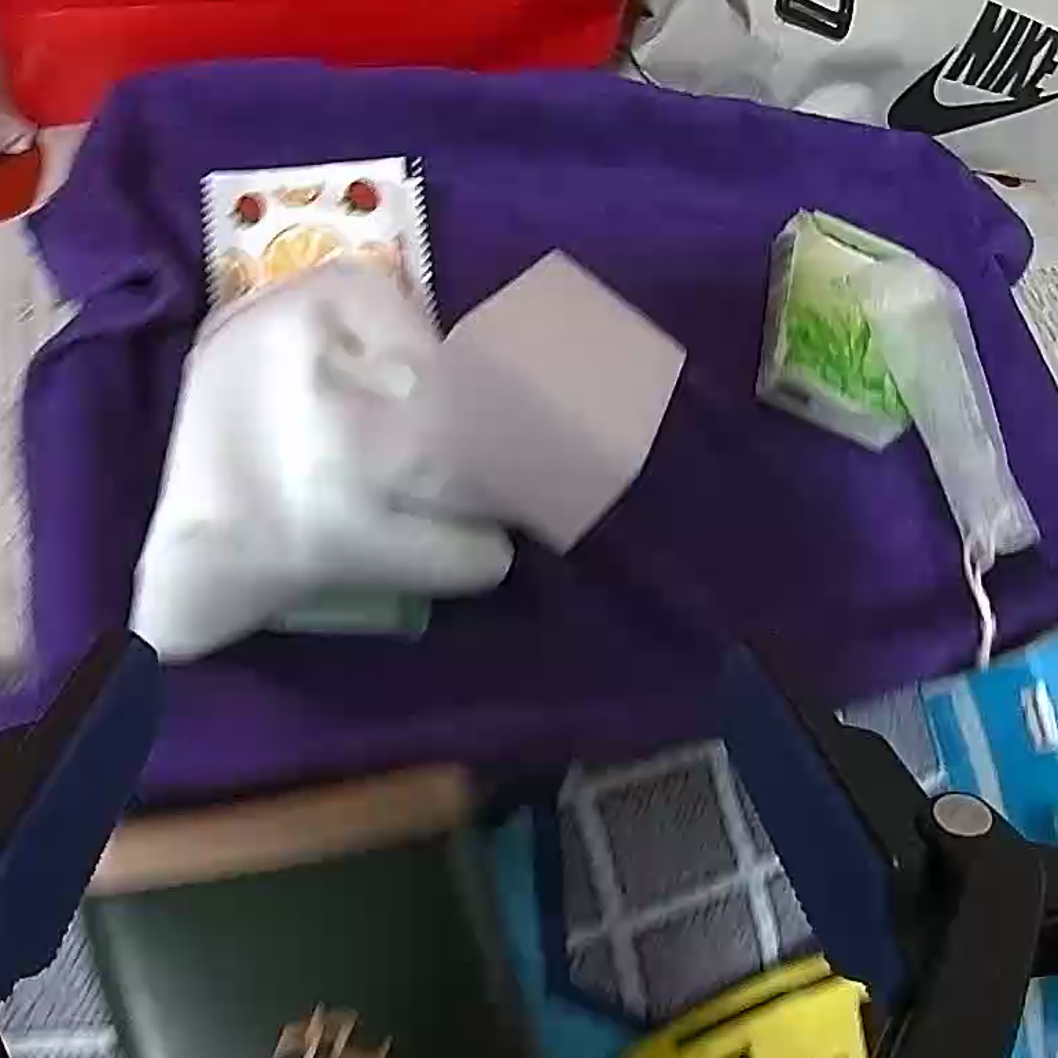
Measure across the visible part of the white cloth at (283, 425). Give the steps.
Physical size ~ 7.0 cm
Edge pixels: (253, 294), (323, 592)
Size in the image = sqrt((323 - 253)**2 + (592 - 294)**2) = 306 px
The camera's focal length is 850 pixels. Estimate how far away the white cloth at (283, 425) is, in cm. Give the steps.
Depth = focal length * physical size / size in the image = 850 * 7.0 / 306 = 19.4 cm
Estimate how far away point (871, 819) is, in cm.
7.0
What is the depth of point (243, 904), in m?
0.127
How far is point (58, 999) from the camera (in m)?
0.152
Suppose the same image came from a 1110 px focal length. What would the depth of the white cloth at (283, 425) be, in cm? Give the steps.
Depth = focal length * physical size / size in the image = 1110 * 7.0 / 306 = 25.4 cm
